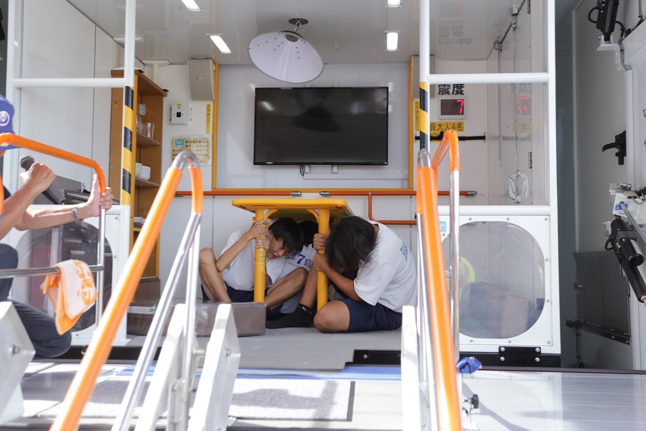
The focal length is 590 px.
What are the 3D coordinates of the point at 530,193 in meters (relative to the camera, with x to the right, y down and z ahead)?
(1.40, -0.15, 3.96)

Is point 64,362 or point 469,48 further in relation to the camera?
point 469,48

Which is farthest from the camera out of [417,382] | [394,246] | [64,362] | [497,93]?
[497,93]

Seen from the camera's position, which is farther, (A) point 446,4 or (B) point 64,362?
(A) point 446,4

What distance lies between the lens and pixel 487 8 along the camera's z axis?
454 cm

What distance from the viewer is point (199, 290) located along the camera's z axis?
6.07m

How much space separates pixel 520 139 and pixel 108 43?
371cm

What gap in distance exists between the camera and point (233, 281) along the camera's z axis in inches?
162

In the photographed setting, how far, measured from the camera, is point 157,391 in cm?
149

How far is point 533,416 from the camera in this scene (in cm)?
209

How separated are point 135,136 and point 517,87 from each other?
3251 millimetres

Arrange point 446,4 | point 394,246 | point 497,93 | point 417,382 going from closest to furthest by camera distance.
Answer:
point 417,382, point 394,246, point 446,4, point 497,93

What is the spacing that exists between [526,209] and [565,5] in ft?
8.86

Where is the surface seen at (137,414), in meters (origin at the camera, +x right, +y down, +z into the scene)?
(-0.69, 0.74, 2.19)

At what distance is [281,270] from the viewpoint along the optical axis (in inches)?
169

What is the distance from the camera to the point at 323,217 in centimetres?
385

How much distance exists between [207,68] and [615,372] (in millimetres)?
4457

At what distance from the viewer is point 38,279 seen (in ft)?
10.8

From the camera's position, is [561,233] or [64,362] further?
[561,233]

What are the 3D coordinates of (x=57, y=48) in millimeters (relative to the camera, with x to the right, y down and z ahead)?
(-2001, -1257, 4426)

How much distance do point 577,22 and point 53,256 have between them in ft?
14.6

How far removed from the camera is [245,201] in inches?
143

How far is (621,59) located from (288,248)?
7.86ft
